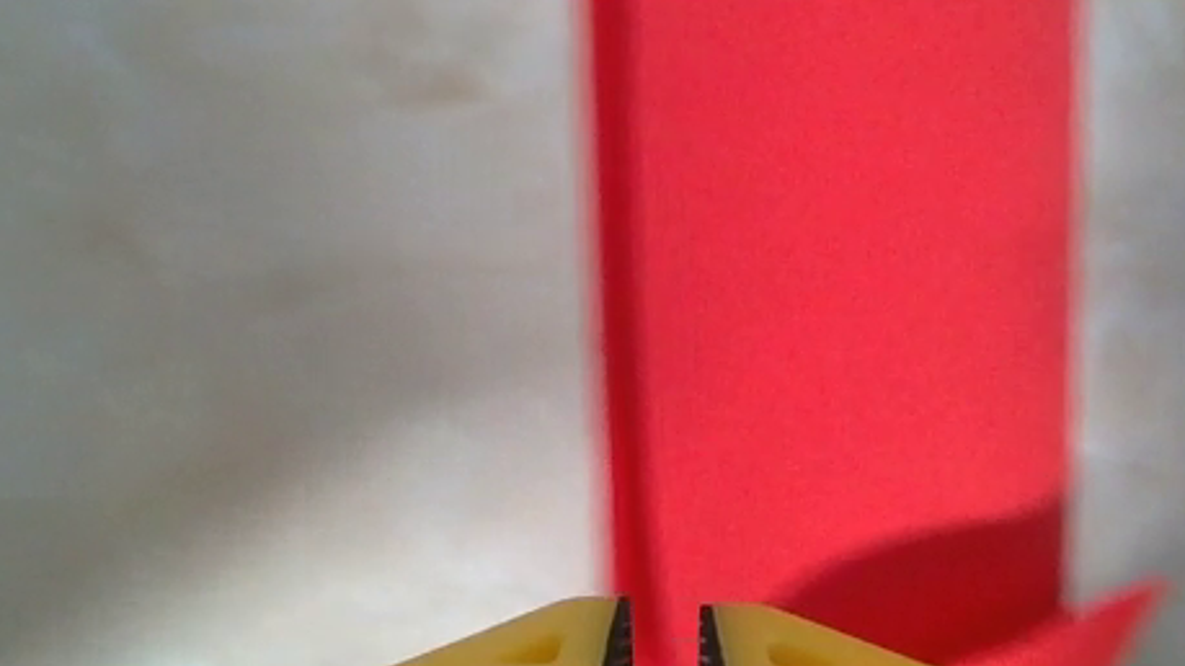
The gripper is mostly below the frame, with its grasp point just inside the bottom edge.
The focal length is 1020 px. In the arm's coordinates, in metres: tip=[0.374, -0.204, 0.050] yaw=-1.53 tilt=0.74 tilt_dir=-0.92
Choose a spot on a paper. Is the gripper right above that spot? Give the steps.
Paper: at (835, 109)
Going straight down, the gripper lands at: (491, 548)
Error right in the picture ~ 0.054 m
Error up in the picture ~ 0.056 m
Picture right, in the arm's axes = (cos(yaw), sin(yaw)) = (cos(-1.53), sin(-1.53)) = (0.041, -0.999)
Picture up, in the arm's axes = (-sin(yaw), cos(yaw)) = (0.999, 0.041)
Move = error right * picture right + error up * picture up = 0.054 * (0.041, -0.999) + 0.056 * (0.999, 0.041) = (0.058, -0.052) m
New position = tip + move = (0.374, -0.204) + (0.058, -0.052) = (0.432, -0.256) m
Length of the move = sqrt(0.058**2 + (-0.052)**2) = 0.078 m
Lined up (within 0.02 m)? 0.078 >= 0.02, so no
